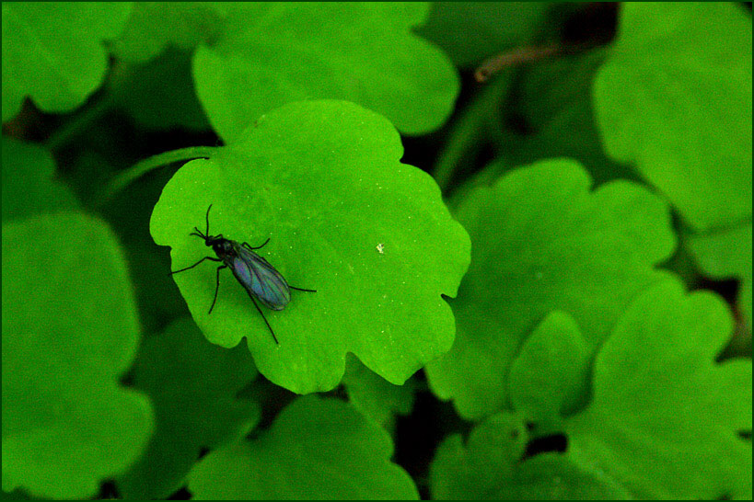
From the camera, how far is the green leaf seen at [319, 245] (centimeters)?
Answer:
7.4 cm.
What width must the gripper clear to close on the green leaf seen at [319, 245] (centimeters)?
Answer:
2.1 cm.
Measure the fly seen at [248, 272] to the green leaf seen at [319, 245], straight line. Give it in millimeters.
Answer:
6 mm.
